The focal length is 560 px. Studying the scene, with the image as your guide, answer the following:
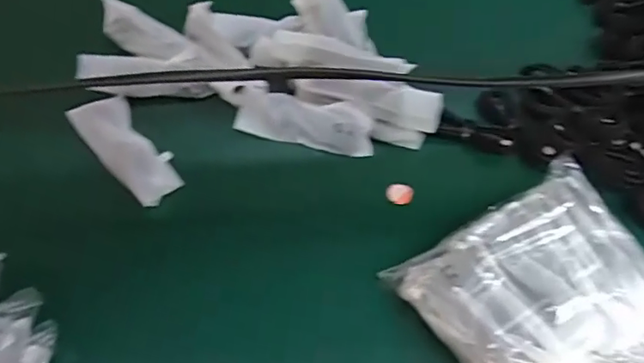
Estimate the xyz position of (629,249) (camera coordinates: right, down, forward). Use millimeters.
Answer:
(276, 61, 497)

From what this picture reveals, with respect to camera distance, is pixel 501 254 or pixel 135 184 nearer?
pixel 501 254

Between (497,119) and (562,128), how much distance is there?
69mm

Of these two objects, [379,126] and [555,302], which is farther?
[379,126]

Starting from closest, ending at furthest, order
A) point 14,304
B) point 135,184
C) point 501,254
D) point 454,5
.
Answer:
1. point 14,304
2. point 501,254
3. point 135,184
4. point 454,5

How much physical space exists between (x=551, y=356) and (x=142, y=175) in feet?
1.390

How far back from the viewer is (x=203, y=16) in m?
0.682

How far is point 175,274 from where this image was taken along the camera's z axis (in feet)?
1.999

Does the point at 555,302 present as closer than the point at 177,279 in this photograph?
Yes

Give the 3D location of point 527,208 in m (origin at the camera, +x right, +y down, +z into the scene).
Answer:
(0.190, 0.025, 0.512)

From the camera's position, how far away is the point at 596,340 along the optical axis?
44.9 centimetres

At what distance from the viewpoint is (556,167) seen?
550 millimetres

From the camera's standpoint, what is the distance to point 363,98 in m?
0.597

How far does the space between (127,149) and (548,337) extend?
45.1cm

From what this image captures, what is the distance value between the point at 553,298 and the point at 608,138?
0.226m

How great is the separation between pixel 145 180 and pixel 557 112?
0.447 metres

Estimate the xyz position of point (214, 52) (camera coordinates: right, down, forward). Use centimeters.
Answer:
(-12.6, -15.1, 64.7)

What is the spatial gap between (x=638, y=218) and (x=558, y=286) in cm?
16.2

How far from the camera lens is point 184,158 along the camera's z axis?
62.0cm

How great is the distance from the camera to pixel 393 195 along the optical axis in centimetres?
59.2

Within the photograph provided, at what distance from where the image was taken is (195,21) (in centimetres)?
68.0

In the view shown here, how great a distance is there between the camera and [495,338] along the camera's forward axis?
456 mm

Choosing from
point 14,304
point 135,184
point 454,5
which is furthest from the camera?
point 454,5
